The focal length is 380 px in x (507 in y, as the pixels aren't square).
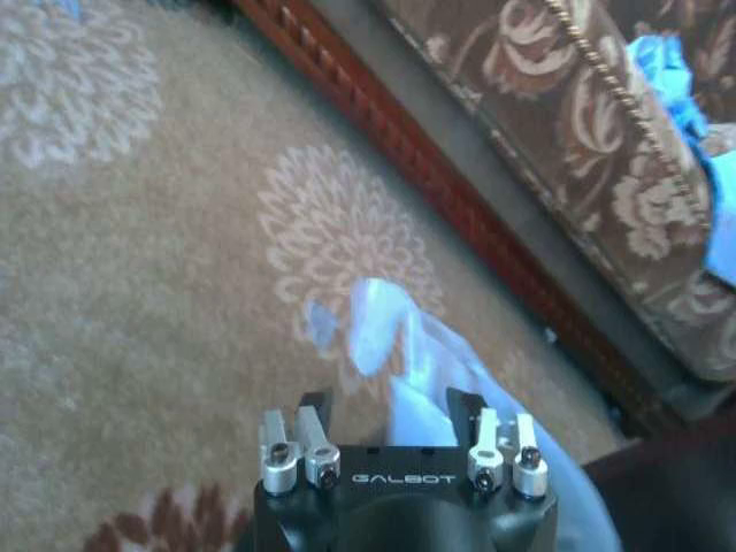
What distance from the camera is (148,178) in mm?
502

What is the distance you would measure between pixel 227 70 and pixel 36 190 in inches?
14.45

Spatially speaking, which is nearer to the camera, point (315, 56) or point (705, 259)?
point (315, 56)

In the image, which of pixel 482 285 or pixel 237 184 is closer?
pixel 237 184

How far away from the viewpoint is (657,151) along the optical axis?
2.188 ft

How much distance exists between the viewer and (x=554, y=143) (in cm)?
64.9

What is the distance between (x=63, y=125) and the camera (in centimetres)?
45.6

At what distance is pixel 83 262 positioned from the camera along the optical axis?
16.19 inches

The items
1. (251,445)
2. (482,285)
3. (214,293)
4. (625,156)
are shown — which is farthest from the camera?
(482,285)

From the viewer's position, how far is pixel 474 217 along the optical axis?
2.718 ft

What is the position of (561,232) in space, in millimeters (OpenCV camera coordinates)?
(417, -77, 824)

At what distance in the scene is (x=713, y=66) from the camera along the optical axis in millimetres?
1175

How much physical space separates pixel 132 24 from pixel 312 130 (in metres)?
0.327

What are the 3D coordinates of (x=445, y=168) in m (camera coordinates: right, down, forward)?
(0.151, -0.174, 0.782)

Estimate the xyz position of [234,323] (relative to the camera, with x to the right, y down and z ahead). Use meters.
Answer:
(-0.186, 0.045, 0.499)

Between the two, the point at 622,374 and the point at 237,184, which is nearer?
the point at 237,184

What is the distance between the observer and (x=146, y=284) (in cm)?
44.5

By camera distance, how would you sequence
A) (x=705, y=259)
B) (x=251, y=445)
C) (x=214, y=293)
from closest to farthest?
1. (x=251, y=445)
2. (x=214, y=293)
3. (x=705, y=259)

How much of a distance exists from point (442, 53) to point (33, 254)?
563mm

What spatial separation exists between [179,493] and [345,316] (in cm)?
31.9

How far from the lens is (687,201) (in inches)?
28.12

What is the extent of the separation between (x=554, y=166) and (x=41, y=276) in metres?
0.739

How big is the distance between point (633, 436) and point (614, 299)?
535 mm
